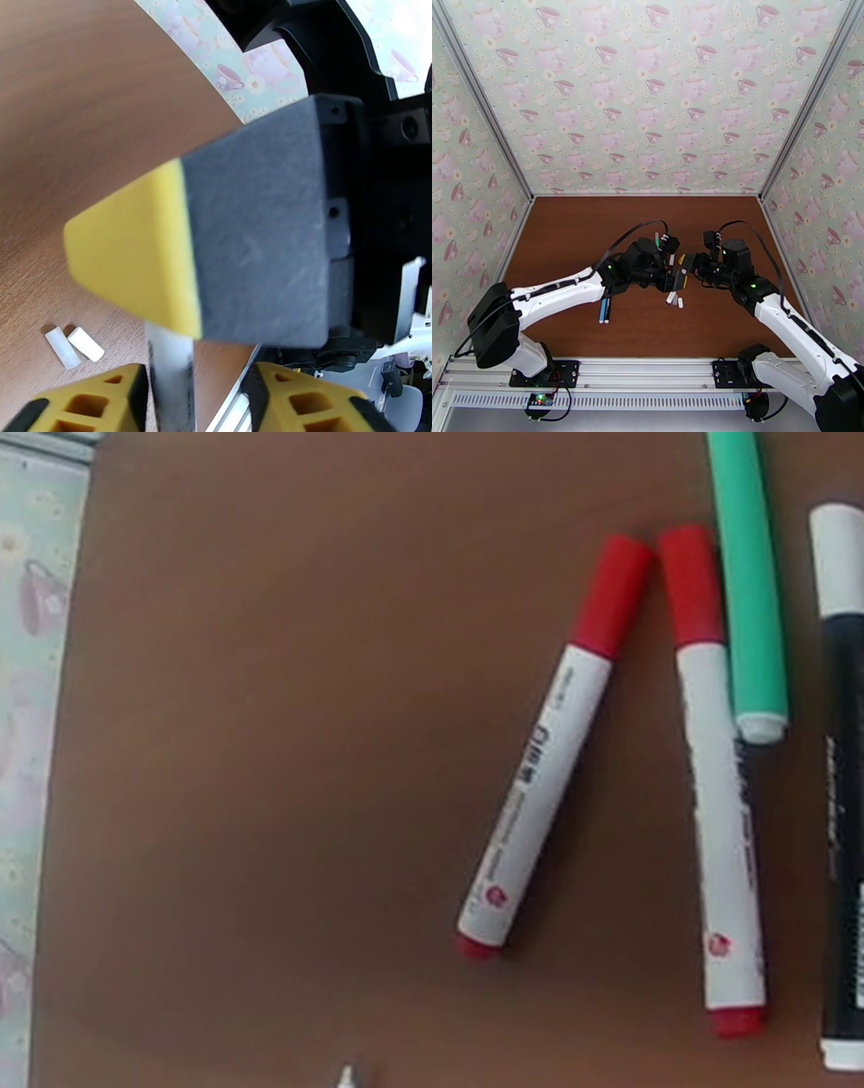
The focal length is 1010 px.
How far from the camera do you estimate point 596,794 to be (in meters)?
0.314

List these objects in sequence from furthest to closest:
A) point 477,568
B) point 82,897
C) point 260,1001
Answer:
point 82,897, point 260,1001, point 477,568

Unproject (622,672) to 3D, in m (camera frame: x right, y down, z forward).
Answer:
(0.060, -0.028, 0.314)

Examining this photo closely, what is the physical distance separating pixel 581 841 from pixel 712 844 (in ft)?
0.206

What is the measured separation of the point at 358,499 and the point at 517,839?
0.206 metres

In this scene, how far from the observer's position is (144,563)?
64.5 centimetres

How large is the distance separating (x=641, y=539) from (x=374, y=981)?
193 mm

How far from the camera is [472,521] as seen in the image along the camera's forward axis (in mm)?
385

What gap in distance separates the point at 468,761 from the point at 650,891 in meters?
0.096

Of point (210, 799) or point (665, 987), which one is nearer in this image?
point (665, 987)

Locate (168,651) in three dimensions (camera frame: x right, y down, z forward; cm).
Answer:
(-15.6, -6.6, 58.6)

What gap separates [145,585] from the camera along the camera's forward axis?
2.079 feet

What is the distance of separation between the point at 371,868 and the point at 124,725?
28.6 cm

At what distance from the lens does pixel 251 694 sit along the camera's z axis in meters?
0.497

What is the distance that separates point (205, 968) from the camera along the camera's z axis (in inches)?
19.26

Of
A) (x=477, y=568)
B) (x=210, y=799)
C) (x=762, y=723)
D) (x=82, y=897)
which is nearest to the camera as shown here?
(x=762, y=723)

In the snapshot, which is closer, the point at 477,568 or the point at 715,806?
the point at 715,806

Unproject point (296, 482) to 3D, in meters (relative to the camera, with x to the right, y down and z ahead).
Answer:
(-0.067, -0.143, 0.500)

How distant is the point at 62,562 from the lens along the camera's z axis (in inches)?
32.29

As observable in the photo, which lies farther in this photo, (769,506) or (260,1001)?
(260,1001)

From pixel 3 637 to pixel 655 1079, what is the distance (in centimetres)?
68.0

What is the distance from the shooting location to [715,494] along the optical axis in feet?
0.922

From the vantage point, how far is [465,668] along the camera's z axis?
0.374 metres
